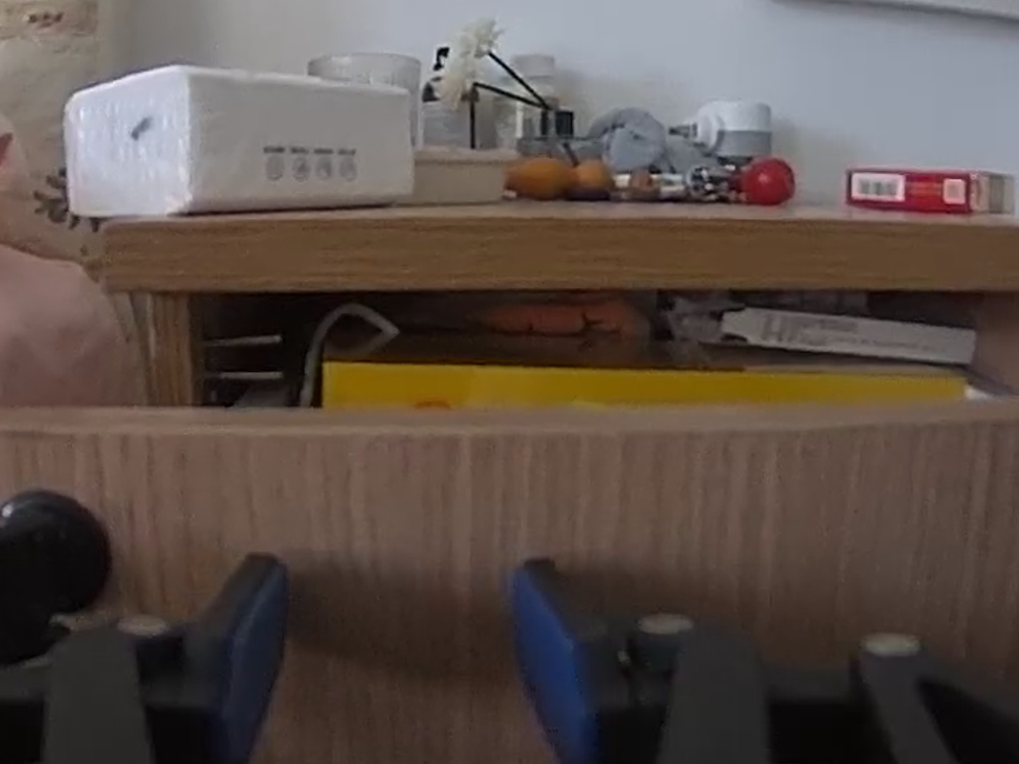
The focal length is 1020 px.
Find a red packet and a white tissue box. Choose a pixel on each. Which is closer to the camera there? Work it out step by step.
Red packet: at (928, 188), depth ≈ 47.6 cm
White tissue box: at (239, 137), depth ≈ 38.4 cm
Comparison: 38.4 < 47.6
Closer: white tissue box
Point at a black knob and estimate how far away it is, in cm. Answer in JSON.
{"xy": [32, 546], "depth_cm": 14.7}
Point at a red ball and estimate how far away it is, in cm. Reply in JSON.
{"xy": [770, 178], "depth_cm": 55.8}
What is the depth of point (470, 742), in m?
0.159
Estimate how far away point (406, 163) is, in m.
0.463
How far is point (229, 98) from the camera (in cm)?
37.9
